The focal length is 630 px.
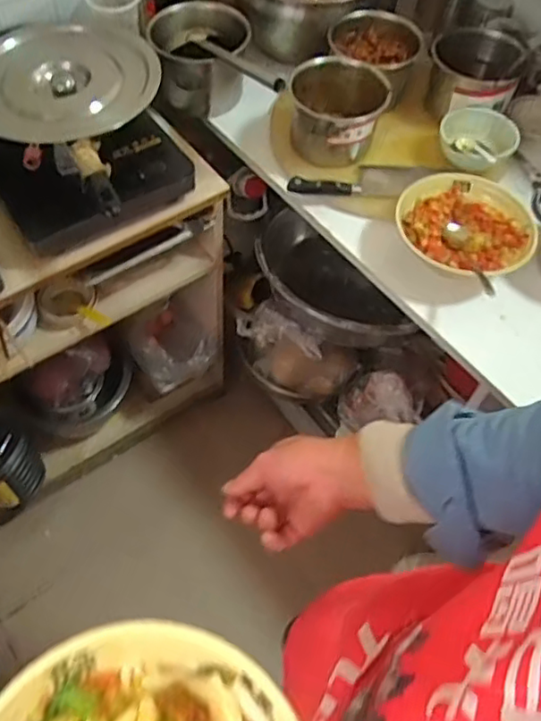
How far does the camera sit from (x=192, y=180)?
92.0 centimetres

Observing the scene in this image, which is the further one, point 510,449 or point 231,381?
point 231,381

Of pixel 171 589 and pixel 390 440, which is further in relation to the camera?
pixel 171 589

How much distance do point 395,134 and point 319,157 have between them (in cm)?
13.5

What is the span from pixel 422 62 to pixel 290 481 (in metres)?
0.810

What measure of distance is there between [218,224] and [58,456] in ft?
2.125

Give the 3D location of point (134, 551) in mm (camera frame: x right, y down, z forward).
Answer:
(-316, 442, 1439)

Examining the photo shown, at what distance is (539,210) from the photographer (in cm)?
98.4

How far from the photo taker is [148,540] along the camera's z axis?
57.36 inches

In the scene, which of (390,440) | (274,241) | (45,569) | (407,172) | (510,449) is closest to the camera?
(510,449)

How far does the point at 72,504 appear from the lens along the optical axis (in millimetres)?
1391

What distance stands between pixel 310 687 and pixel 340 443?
0.262 m

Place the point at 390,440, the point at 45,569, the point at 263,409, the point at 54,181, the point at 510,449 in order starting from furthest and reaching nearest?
the point at 263,409, the point at 45,569, the point at 54,181, the point at 390,440, the point at 510,449

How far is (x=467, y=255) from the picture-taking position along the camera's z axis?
35.00 inches

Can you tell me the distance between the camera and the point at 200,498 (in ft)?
4.968

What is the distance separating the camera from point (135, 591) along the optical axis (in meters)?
1.427

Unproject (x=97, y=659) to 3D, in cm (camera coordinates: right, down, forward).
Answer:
(-10.6, 18.3, 38.1)

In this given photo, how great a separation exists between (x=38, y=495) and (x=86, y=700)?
1.070 m

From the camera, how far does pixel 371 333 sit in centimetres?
106.4

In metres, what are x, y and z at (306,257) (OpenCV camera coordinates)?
(0.068, -0.203, 1.235)

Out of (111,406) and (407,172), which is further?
(111,406)

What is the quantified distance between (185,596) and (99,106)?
3.554 ft

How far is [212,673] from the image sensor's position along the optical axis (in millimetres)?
380
